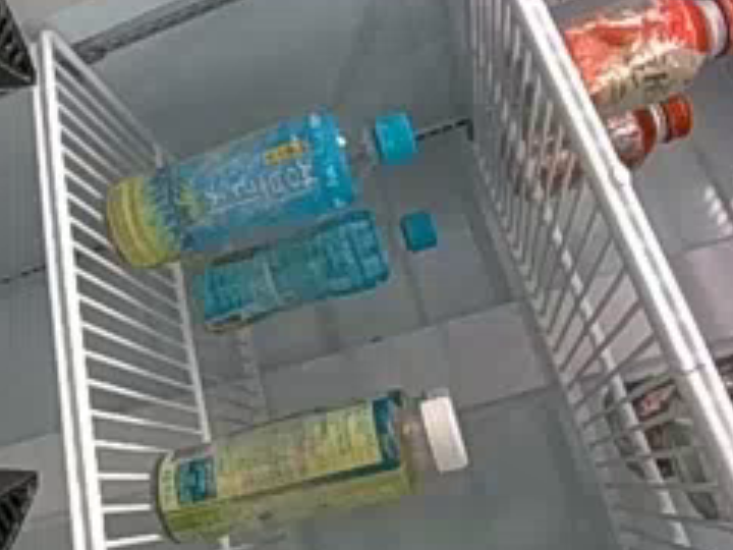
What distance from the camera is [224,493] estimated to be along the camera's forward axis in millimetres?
378

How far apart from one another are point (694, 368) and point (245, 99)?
409mm

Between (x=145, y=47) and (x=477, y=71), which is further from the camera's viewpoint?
(x=477, y=71)

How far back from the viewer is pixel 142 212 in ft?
1.36

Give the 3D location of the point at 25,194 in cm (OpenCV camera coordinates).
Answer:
(-32.3, -7.7, 59.1)

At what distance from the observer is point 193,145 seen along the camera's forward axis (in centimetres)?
60.1

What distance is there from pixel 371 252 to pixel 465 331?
0.17 m

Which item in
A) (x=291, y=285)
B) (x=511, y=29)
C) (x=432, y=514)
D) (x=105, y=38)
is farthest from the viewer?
(x=432, y=514)

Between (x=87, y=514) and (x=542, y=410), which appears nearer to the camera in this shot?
(x=87, y=514)

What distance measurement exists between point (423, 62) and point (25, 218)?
414mm

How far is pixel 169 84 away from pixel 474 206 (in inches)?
13.32

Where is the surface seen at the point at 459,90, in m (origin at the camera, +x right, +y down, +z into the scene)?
(0.085, -0.175, 0.643)

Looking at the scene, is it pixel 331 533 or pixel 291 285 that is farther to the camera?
pixel 331 533

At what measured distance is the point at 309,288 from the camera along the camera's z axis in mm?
531

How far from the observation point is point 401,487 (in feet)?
1.22

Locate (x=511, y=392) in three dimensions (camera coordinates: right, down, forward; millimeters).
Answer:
(130, 108, 634)

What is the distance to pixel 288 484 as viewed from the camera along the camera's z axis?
0.37 m

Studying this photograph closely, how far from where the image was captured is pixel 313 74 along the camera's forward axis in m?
0.56

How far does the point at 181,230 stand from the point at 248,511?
17.9cm

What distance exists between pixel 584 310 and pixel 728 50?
0.18 m

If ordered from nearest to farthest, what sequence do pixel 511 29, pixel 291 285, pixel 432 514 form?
pixel 511 29 → pixel 291 285 → pixel 432 514

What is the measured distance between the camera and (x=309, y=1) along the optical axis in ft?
1.57

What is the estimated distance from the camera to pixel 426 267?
2.289 feet
